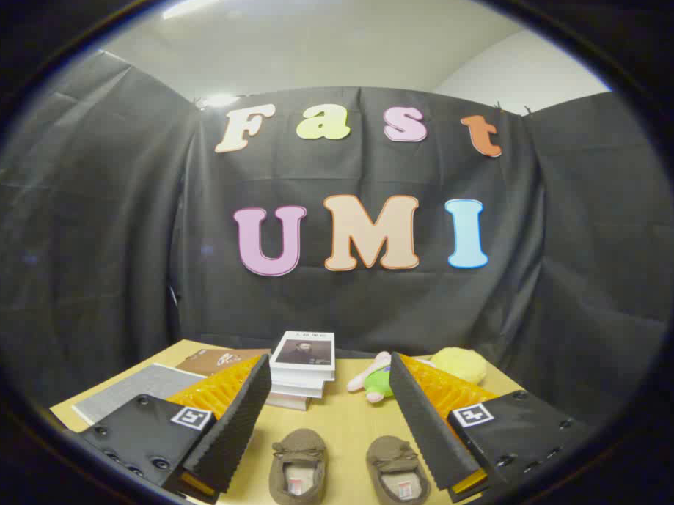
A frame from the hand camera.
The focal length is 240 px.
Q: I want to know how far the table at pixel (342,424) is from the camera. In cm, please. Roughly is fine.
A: 38 cm
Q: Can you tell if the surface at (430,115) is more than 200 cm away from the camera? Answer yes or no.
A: no
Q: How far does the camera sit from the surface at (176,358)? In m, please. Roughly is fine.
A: 0.63 m
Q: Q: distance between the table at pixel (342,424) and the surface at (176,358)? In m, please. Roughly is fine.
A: 0.64 m
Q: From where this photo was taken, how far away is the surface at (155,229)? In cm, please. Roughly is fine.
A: 81 cm
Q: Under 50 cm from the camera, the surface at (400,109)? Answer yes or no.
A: no
